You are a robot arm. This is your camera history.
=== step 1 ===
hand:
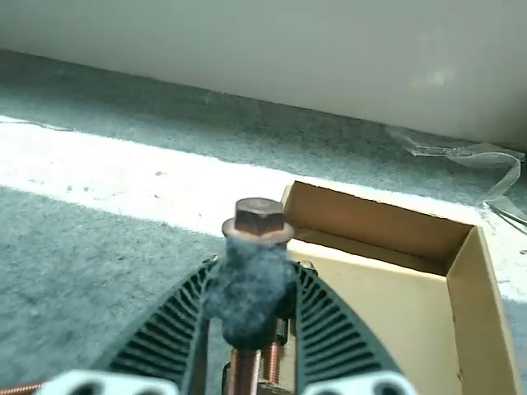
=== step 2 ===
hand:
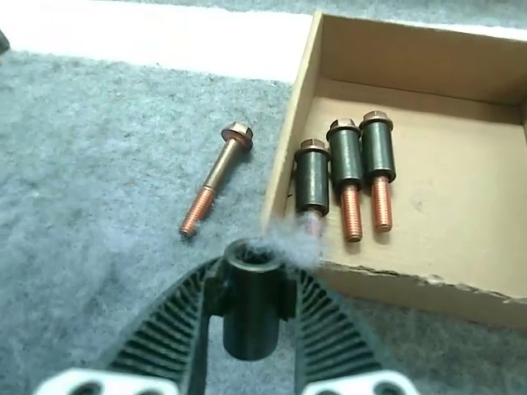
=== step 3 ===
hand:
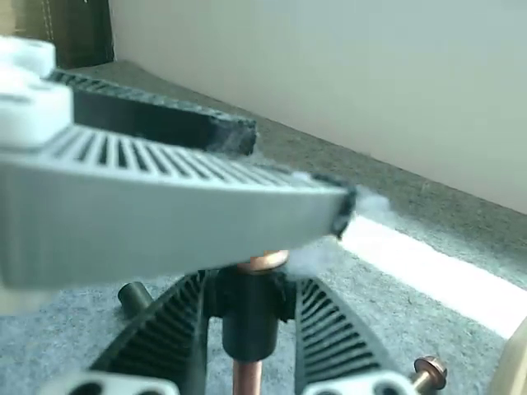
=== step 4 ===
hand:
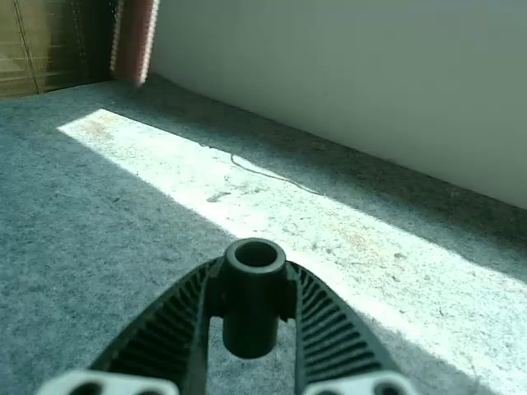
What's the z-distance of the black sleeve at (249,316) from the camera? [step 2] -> 11.6 cm
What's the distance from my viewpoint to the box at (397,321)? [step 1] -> 26.6 cm
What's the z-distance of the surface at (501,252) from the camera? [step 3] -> 35.2 cm
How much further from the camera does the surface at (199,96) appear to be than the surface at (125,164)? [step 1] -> 11.0 cm
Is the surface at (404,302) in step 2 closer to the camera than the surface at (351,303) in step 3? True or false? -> true
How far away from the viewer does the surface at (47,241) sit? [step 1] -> 27.5 cm
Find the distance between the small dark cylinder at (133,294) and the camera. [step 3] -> 24.7 cm
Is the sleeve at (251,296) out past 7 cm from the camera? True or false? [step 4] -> true
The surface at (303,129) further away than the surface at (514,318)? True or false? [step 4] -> true
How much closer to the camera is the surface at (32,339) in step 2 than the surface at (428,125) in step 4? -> 26.9 cm
